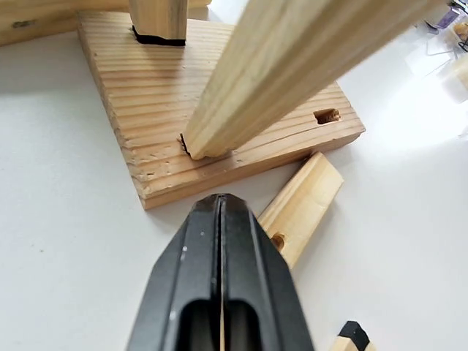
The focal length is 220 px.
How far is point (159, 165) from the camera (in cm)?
11.1
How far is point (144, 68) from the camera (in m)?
0.134
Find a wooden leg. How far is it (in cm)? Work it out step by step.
Location: (289, 219)
Edges: (281, 190), (319, 221)
Size in pixels = √((319 - 281)² + (221 - 190)²) = 49 px
Actual size ≈ 3.2 cm
Depth = focal length · actual size / size in pixels = 220 · 3.2 / 49 = 14.4 cm
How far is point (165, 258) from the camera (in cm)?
6.4
